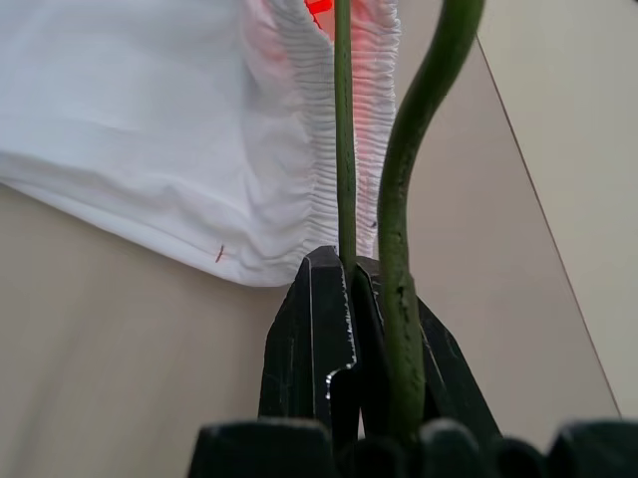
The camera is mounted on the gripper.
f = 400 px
Question: Please report the distance between the lens and the point at (212,224). A rough figure will do. Reply in plain English.
Answer: The depth of the point at (212,224) is 0.17 metres.

Question: Identify the one closer to the camera: the point at (374,328) or the point at (243,236). Reply in plain English.
Answer: In the depth comparison of the point at (374,328) and the point at (243,236), the closer one is the point at (374,328).

Question: For this image, is the point at (440,361) less than 0.13 metres away from the camera? Yes or no?
Answer: Yes.

Question: Of the point at (426,371) and the point at (66,215), is the latter farther from the camera? Yes or no?
Answer: Yes.

Question: What's the camera's distance to the point at (211,59)? A rough figure will do. Reply in plain English.
Answer: The camera depth at the point at (211,59) is 0.20 metres.

Question: What distance is there between the point at (66,215) and the point at (440,361)? A rough figure will do. Reply in plain English.
Answer: The straight-line distance between the point at (66,215) and the point at (440,361) is 0.20 metres.

Question: Measure the point at (211,59) to the point at (212,224), straight line. A rough figure will do. Reply in plain English.
Answer: The point at (211,59) and the point at (212,224) are 0.09 metres apart.

